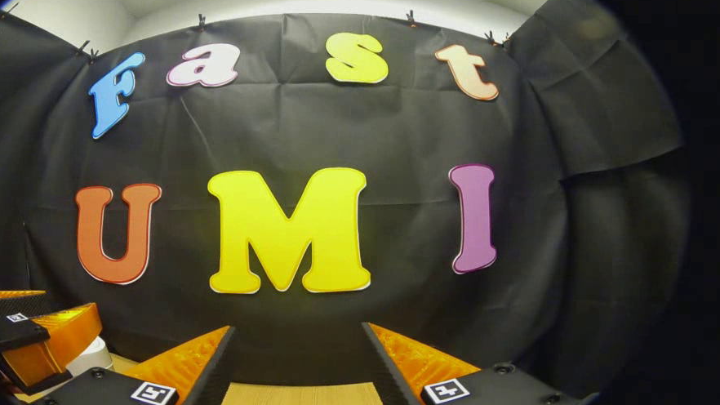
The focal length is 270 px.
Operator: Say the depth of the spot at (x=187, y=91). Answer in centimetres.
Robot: about 57.3cm
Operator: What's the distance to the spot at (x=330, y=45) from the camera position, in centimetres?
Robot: about 70.0cm
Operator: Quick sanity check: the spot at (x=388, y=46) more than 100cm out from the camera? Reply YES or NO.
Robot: NO
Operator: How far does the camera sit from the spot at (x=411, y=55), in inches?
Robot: about 30.2in
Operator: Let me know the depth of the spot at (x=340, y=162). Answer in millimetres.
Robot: about 617mm
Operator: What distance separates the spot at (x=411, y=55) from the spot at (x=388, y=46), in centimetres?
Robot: about 8.2cm
